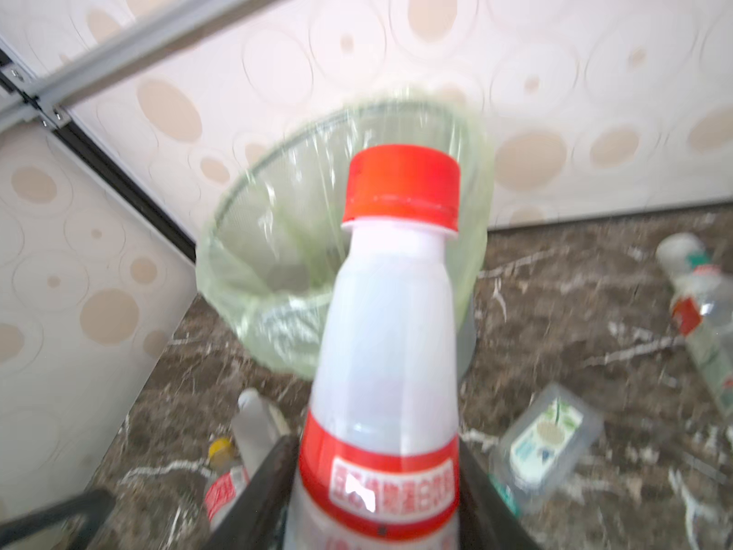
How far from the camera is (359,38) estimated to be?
0.398 metres

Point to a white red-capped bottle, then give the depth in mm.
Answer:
(386,333), 66 mm

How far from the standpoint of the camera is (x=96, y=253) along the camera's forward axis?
61.4 cm

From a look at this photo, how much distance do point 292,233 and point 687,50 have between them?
1.655 feet

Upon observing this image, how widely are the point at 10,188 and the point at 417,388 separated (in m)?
0.761

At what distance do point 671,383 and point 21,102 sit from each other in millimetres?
1001

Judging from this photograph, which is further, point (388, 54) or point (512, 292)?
point (512, 292)

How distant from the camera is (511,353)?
415 millimetres

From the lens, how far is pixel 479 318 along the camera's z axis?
1.506 ft

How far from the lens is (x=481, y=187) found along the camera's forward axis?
22.4 centimetres

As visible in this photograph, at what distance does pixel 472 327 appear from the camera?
1.318 feet

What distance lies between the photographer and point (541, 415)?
0.311m

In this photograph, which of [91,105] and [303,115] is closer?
[303,115]

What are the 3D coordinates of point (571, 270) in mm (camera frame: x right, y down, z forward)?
(304, -7, 454)

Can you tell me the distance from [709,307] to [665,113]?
245 mm

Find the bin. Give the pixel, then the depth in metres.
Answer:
(257, 310), 0.203 metres

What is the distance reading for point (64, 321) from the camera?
0.561m

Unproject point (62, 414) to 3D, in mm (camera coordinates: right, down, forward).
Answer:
(-538, 230, 550)

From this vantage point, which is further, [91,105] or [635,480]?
[91,105]
